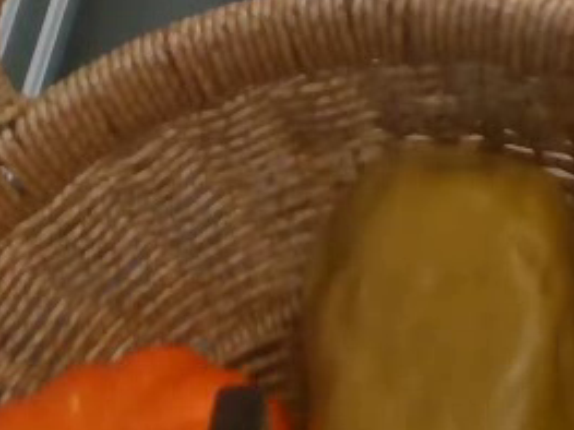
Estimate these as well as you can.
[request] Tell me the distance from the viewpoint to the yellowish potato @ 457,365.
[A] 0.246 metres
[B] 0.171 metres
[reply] [A]
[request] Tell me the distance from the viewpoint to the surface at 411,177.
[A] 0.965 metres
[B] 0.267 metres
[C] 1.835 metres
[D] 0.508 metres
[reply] [B]
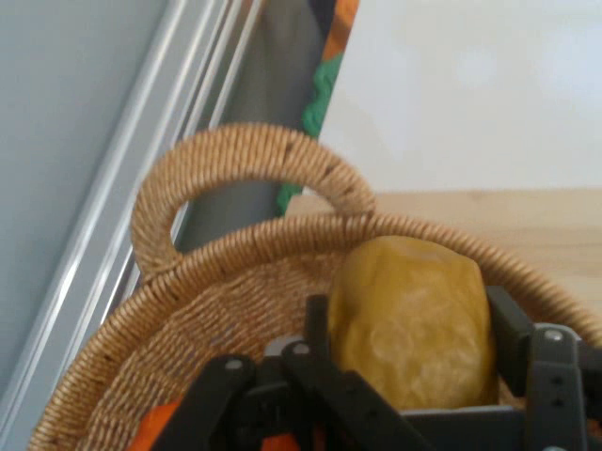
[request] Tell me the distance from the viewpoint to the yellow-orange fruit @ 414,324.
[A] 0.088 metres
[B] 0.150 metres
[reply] [B]
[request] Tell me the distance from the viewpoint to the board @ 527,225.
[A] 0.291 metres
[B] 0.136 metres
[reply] [A]
